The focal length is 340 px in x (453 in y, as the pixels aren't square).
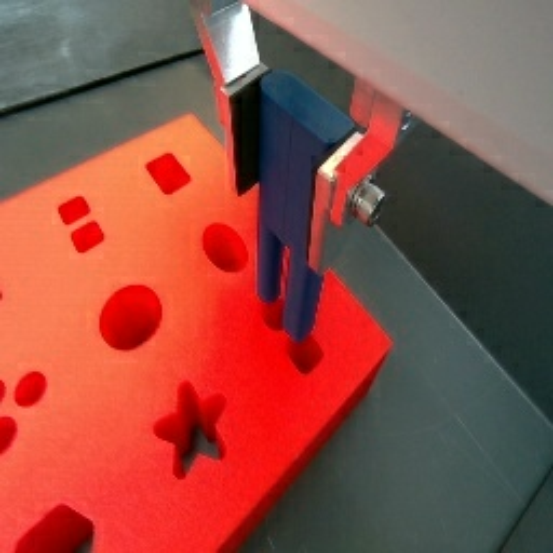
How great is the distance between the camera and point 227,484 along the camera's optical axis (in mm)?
161

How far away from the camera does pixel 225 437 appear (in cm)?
17.2

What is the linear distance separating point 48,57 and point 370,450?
17.61 inches

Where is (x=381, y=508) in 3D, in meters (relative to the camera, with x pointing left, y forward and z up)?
(-0.068, 0.206, -0.107)

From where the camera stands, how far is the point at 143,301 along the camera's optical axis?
219 mm

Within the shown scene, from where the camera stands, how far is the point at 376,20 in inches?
2.68

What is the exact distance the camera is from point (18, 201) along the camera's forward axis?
9.41 inches

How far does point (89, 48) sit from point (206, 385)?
1.223ft

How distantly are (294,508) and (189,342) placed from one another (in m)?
0.099

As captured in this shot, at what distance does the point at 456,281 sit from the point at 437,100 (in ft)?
0.795

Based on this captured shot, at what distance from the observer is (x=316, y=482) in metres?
0.210

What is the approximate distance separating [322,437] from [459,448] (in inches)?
4.01

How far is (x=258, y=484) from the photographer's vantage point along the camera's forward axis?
0.533 feet

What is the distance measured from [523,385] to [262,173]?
236mm

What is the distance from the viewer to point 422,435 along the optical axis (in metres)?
0.229

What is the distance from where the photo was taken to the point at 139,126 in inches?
14.67

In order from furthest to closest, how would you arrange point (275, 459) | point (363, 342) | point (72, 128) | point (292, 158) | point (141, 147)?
1. point (72, 128)
2. point (141, 147)
3. point (363, 342)
4. point (275, 459)
5. point (292, 158)

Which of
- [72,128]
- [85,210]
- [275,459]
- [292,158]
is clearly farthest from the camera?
[72,128]

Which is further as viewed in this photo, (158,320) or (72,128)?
(72,128)

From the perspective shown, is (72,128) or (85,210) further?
(72,128)

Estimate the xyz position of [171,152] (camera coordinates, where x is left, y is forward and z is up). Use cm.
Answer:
(8.1, 27.7, 7.7)

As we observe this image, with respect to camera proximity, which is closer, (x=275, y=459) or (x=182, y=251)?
(x=275, y=459)

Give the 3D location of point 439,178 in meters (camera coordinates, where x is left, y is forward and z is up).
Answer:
(-0.136, 0.269, 0.059)
